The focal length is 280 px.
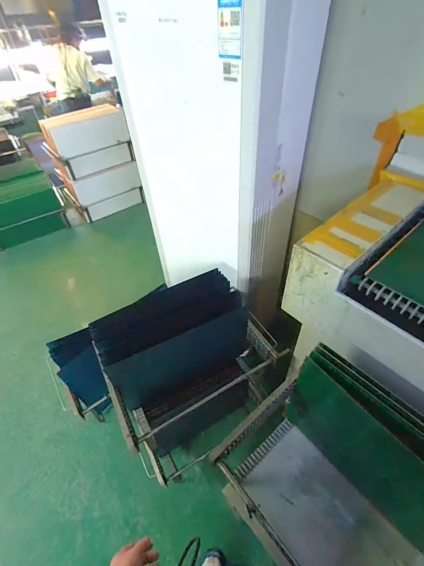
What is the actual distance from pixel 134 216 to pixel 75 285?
1.022 m

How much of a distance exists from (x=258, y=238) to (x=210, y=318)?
38.3 centimetres

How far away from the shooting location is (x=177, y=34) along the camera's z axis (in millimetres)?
781

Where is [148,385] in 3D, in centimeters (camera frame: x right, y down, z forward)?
(-26.6, 43.4, 119.8)

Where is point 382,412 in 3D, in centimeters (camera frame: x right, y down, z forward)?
(36.3, 27.5, 60.4)

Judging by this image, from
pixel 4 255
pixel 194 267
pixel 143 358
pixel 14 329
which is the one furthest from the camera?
pixel 4 255

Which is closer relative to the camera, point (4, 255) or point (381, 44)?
point (381, 44)

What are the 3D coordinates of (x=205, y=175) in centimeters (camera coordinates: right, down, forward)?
(-2.5, -40.4, 106.9)

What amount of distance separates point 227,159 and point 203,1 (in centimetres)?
38.4

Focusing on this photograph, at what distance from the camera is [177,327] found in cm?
122.2

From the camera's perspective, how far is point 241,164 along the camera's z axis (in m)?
0.904

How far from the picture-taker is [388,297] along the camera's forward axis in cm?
72.8

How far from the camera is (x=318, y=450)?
3.009 ft

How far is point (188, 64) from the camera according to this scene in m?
0.820

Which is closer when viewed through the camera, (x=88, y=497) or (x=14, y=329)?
(x=88, y=497)

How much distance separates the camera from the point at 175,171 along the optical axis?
44.48 inches

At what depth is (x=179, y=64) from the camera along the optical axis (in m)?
0.836

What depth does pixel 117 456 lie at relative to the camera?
1.368 meters

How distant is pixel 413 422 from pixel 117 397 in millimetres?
809

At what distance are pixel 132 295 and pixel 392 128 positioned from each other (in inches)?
58.12

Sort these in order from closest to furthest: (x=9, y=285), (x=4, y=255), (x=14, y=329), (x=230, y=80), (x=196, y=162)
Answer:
(x=230, y=80)
(x=196, y=162)
(x=14, y=329)
(x=9, y=285)
(x=4, y=255)

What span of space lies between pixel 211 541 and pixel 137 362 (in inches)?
32.92

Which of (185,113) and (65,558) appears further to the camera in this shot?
(65,558)
